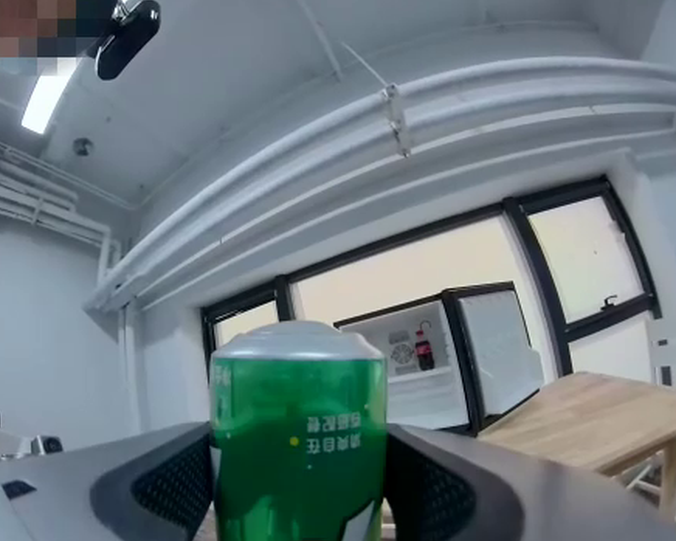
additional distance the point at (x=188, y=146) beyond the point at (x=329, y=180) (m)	0.7
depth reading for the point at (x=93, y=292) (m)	1.5
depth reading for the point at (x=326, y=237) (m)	1.4
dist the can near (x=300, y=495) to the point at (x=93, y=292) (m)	2.6
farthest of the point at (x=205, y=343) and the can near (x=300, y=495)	point at (x=205, y=343)
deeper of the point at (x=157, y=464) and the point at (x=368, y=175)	point at (x=368, y=175)
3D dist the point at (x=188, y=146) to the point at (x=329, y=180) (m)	1.7
